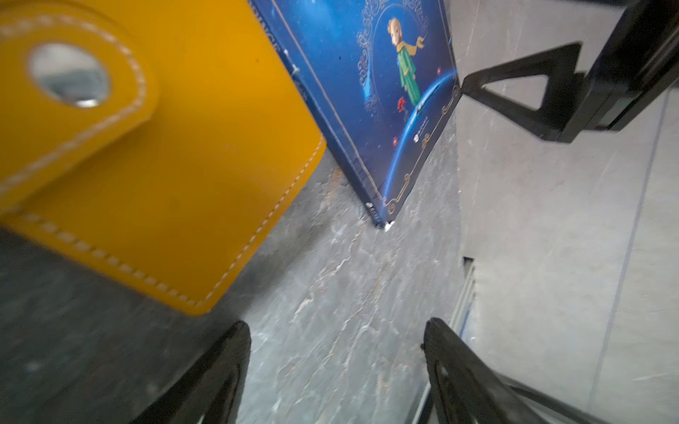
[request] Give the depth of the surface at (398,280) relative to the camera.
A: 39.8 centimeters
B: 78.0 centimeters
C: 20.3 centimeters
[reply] C: 20.3 centimeters
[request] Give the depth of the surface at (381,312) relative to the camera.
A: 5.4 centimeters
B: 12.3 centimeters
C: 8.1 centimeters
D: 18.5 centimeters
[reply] D: 18.5 centimeters
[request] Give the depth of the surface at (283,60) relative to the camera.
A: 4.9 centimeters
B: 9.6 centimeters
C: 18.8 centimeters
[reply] B: 9.6 centimeters
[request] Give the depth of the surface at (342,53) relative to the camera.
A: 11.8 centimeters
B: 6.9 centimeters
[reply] A: 11.8 centimeters
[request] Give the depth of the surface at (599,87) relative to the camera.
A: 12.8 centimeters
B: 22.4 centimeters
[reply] A: 12.8 centimeters
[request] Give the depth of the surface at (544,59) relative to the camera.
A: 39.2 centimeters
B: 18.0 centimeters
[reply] B: 18.0 centimeters
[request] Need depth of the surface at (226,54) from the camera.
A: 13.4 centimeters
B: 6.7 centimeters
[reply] B: 6.7 centimeters
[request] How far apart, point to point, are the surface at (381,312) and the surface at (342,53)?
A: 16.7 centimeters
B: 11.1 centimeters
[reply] A: 16.7 centimeters
